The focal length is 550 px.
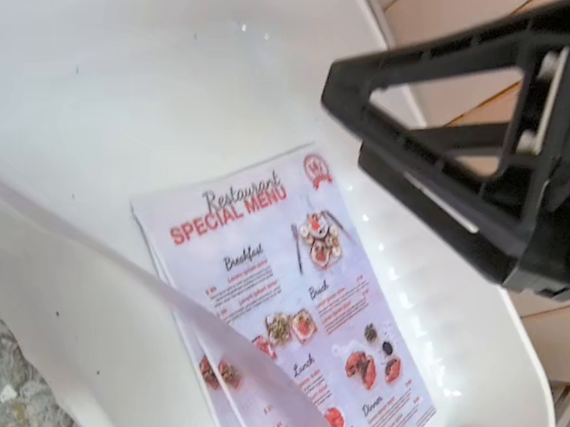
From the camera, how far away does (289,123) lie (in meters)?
0.36

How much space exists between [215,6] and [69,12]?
0.09 metres

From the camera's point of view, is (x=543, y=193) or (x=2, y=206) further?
(x=2, y=206)

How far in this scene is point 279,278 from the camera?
32.6cm

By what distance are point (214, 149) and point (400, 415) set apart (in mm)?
195

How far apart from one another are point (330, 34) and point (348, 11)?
1.7 centimetres

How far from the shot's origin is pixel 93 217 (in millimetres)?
278

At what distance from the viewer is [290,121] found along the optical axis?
1.191ft

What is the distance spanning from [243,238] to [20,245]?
108 mm

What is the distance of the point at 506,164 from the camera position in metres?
0.14

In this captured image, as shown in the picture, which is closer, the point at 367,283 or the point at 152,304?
the point at 152,304

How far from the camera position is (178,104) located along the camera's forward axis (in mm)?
323

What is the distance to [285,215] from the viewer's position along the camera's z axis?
0.34 meters

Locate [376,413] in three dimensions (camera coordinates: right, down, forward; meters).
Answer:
(0.059, 0.121, 0.337)

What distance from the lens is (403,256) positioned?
1.213 ft

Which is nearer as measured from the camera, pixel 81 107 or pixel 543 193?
pixel 543 193

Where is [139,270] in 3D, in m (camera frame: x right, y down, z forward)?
(-0.066, 0.027, 0.273)

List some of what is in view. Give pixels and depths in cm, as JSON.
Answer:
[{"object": "pale lilac SPECIAL MENU sheet", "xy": [269, 297], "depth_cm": 31.8}]
